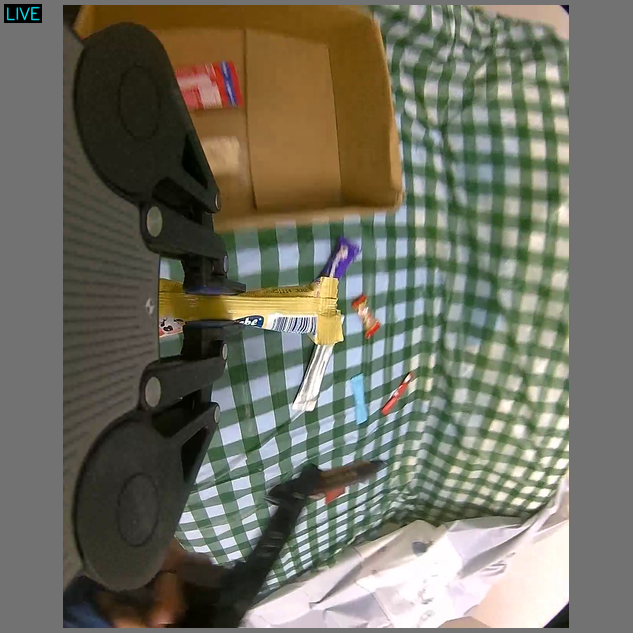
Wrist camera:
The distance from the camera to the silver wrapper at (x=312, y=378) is 45 centimetres.
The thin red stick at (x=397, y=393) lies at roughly 58 centimetres from the camera.
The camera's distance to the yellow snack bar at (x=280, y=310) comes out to 15 centimetres.
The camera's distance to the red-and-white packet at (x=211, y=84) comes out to 24 centimetres.
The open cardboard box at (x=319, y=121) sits 33 centimetres from the camera.
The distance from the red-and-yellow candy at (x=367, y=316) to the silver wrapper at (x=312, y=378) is 14 centimetres.
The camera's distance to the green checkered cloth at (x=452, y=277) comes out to 54 centimetres.
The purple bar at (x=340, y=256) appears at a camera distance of 42 centimetres.
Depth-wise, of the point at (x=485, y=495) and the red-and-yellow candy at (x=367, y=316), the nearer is the red-and-yellow candy at (x=367, y=316).
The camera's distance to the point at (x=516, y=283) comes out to 45 centimetres.
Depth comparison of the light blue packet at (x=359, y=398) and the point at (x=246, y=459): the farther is the light blue packet at (x=359, y=398).
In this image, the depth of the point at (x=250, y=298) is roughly 14 centimetres.
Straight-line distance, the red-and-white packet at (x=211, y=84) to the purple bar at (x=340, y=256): 29 centimetres.
